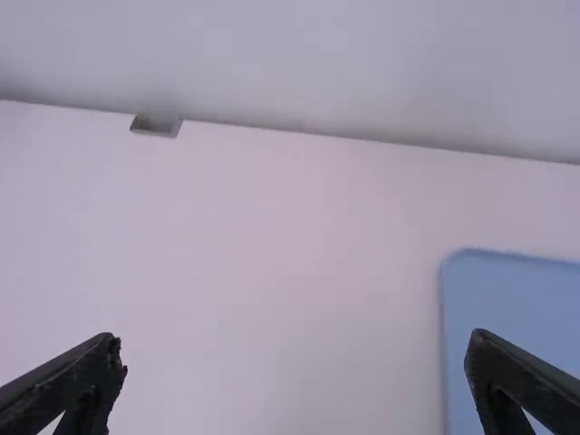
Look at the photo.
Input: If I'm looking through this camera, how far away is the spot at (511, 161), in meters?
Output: 0.439 meters.
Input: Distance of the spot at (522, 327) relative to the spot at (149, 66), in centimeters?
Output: 50.2 centimeters.
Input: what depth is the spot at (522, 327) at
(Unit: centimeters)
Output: 33.7 centimeters.
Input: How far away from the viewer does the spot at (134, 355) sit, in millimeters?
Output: 326 millimeters.
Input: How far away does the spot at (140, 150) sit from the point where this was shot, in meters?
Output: 0.442 meters.
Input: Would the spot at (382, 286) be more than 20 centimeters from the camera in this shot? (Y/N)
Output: Y.
